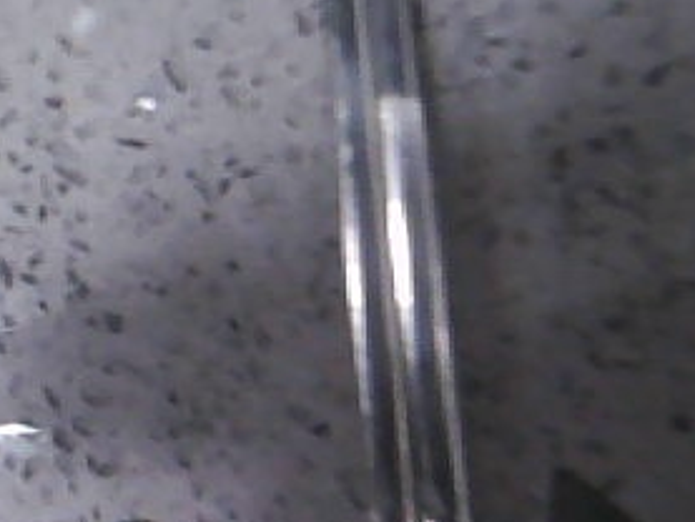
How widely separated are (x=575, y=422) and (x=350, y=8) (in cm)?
5.6

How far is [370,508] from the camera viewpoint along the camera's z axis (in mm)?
151

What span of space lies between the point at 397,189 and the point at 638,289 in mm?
31

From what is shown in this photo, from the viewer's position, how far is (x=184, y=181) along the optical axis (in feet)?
0.474

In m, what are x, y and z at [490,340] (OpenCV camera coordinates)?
(0.017, 0.009, 0.148)

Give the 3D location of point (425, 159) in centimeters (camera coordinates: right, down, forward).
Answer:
(0.9, -1.2, 14.4)

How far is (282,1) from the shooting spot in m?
0.142

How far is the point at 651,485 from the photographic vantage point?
151mm

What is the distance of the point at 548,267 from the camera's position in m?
0.147

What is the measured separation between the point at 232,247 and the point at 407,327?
23 millimetres

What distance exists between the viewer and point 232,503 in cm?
15.0

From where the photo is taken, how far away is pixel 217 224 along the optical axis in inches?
5.72

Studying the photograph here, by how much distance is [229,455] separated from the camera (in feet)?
0.491

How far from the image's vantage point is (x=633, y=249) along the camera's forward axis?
0.146 m

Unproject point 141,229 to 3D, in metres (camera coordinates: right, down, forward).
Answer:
(-0.024, -0.004, 0.145)

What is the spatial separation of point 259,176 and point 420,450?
38mm

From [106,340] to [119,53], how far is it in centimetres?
3.4
